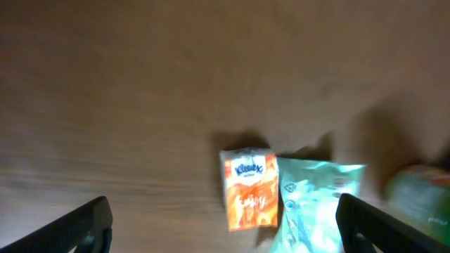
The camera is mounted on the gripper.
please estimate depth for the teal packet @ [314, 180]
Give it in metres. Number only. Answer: 0.218
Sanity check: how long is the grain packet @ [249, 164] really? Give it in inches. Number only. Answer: 3.0
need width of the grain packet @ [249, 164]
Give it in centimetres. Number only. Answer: 5.2
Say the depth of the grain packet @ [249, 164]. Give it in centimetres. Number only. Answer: 20.9
